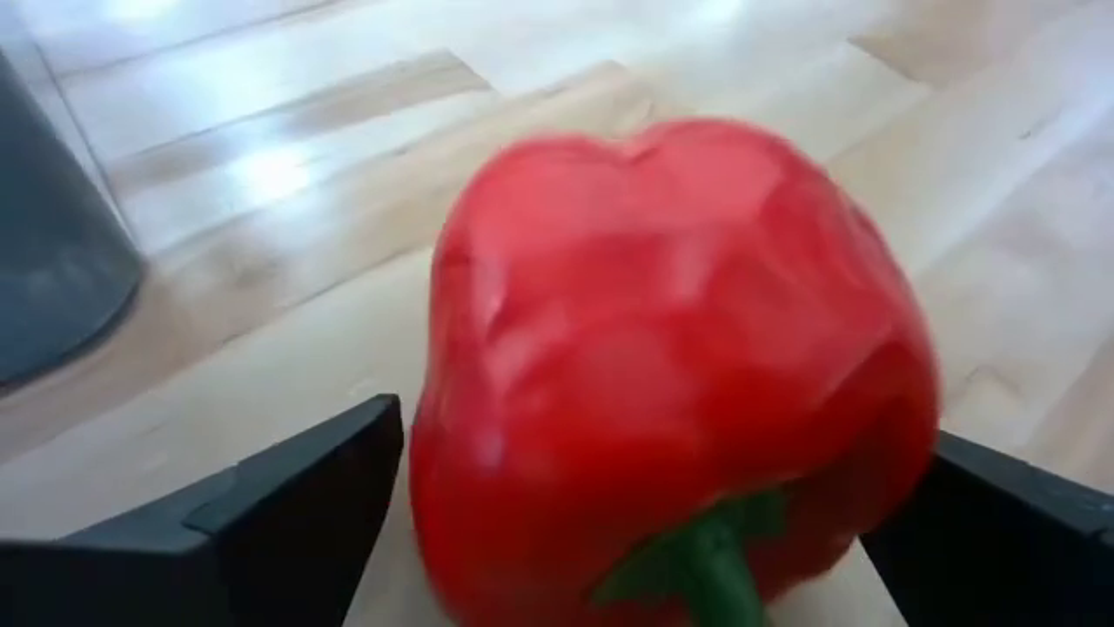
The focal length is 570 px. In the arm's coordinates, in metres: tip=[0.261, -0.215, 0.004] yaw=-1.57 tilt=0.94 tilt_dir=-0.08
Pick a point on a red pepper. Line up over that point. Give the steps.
Red pepper: pixel (674, 427)
Spot straight below the gripper: (614, 417)
Gap right in the picture ≈ -0.003 m
Gap up in the picture ≈ -0.023 m
Picture right, in the arm's axes = (cos(yaw), sin(yaw)) = (cos(-1.57), sin(-1.57)) = (0.001, -1.000)
Picture up, in the arm's axes = (-sin(yaw), cos(yaw)) = (1.000, 0.001)
Move = gap right * picture right + gap up * picture up = -0.003 * (0.001, -1.000) + (-0.023) * (1.000, 0.001) = (-0.023, 0.003) m
New position = tip + move = (0.261, -0.215) + (-0.023, 0.003) = (0.238, -0.212) m
Length of the move = sqrt((-0.023)^2 + 0.003^2) = 0.023 m
Already lined up (within 0.02 m)? 0.023 >= 0.02, so no
